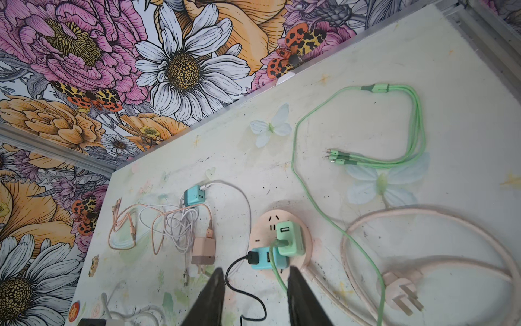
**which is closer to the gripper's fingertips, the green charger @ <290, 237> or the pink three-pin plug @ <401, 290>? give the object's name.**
green charger

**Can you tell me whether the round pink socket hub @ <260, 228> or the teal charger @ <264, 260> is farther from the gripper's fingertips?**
round pink socket hub

